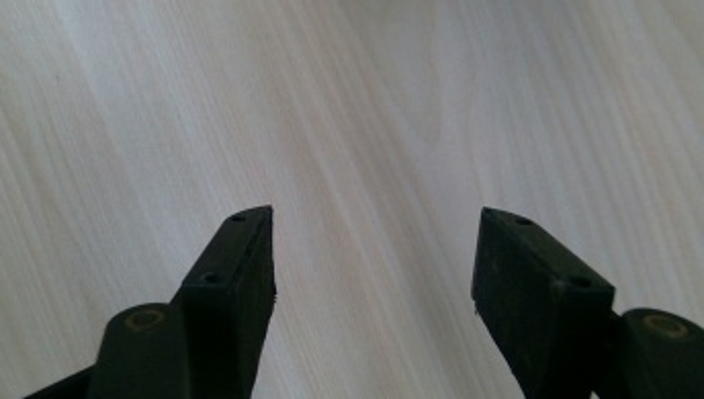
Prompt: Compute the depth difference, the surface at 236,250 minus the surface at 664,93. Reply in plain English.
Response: Just about -4.6 in.

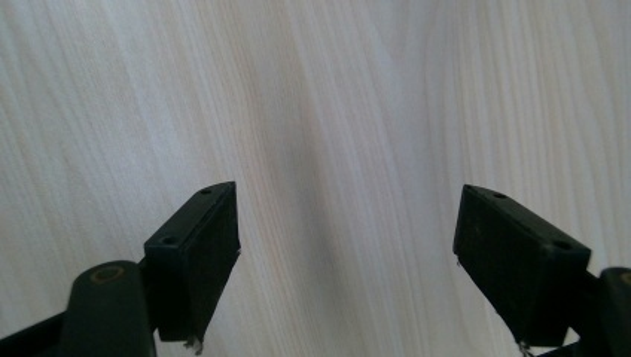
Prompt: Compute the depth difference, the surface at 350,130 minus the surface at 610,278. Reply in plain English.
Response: Just about 4.3 in.

